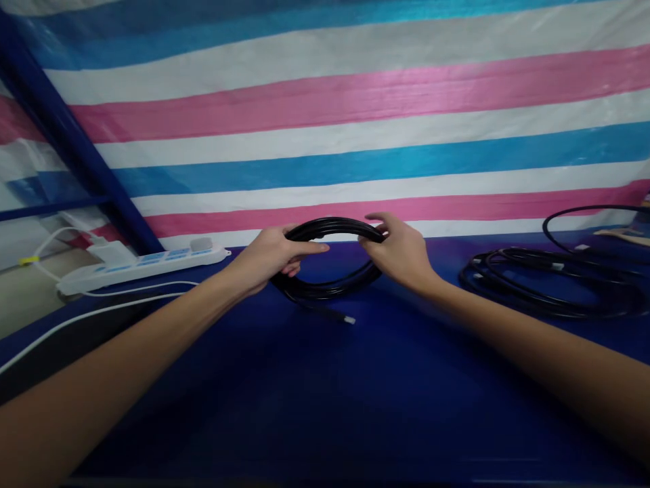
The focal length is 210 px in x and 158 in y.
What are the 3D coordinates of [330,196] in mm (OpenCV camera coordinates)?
(12, -136, 459)

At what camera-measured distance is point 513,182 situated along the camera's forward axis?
38.6cm

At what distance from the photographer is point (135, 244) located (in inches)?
19.21

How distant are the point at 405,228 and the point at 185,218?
495 millimetres

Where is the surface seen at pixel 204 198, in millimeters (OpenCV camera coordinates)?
(-259, -131, 473)

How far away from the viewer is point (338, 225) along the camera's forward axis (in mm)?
234

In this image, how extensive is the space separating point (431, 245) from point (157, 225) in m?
0.670

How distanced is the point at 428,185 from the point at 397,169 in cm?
7.7

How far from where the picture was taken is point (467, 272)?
0.298 m

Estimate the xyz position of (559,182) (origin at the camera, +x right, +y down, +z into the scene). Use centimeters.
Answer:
(43.7, -15.3, 37.4)

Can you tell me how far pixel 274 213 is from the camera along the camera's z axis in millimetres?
492

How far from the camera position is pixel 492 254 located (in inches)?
12.22

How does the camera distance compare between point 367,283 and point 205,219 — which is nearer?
point 367,283

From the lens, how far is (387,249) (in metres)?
0.230

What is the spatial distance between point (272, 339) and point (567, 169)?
61.1 cm

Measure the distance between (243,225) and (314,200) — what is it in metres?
0.191

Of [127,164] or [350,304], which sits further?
[127,164]

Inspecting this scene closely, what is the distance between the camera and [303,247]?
214 millimetres

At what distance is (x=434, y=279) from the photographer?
0.209m

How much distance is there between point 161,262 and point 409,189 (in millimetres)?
503
